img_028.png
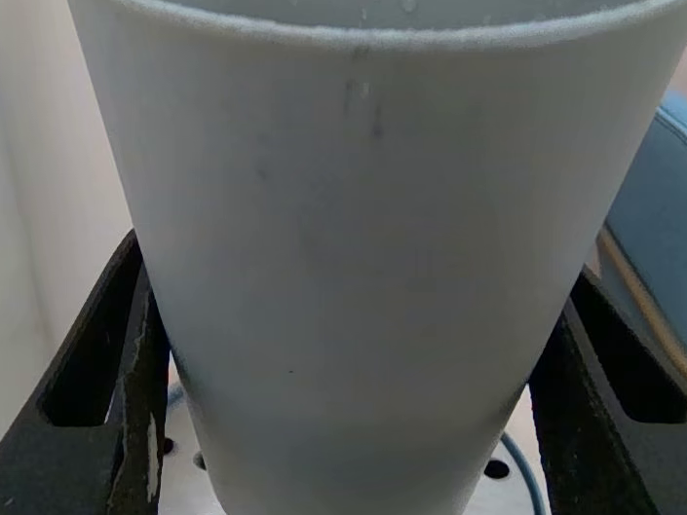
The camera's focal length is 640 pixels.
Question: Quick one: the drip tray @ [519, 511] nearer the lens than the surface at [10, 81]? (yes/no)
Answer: no

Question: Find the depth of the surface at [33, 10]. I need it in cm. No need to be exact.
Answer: 13 cm.

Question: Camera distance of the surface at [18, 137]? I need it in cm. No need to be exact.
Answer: Looks like 13 cm.

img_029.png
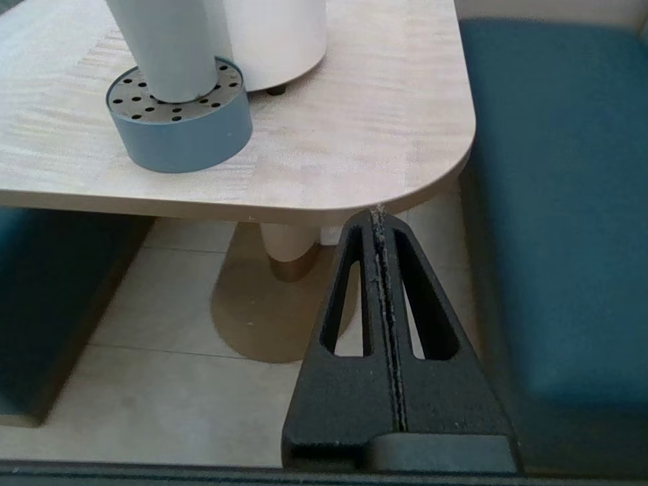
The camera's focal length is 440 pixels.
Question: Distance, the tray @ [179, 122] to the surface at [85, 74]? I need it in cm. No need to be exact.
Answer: It's about 25 cm.

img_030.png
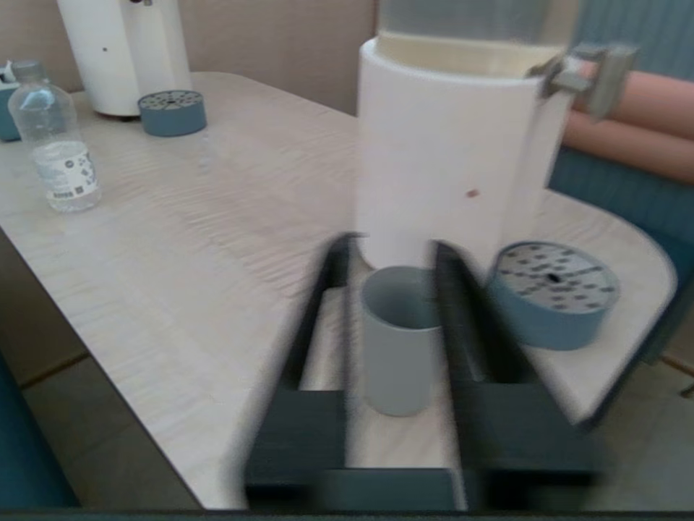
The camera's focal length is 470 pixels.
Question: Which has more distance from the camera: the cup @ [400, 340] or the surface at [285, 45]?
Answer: The surface at [285, 45] is the farther one.

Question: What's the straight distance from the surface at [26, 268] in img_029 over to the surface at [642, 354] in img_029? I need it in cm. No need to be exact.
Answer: Roughly 103 cm.

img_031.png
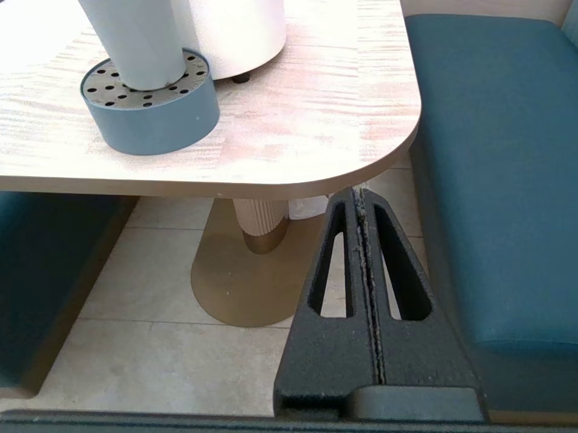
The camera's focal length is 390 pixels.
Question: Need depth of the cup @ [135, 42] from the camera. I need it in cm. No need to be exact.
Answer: Its depth is about 34 cm.

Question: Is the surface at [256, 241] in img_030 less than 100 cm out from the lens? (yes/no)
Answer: yes

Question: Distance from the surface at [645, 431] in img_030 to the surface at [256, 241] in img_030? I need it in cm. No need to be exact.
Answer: Approximately 125 cm.

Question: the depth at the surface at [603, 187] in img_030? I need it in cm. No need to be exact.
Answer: About 132 cm.

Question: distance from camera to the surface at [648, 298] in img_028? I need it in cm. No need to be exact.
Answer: Roughly 68 cm.

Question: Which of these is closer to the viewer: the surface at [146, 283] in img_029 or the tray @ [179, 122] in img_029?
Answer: The tray @ [179, 122] in img_029 is in front.

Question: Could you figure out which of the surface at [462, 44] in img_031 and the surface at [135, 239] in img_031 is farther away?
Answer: The surface at [135, 239] in img_031 is further.

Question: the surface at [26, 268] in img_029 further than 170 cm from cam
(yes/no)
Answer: no

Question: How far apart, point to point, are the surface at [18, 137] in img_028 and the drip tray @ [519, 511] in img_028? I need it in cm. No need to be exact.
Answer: 17 cm or so.

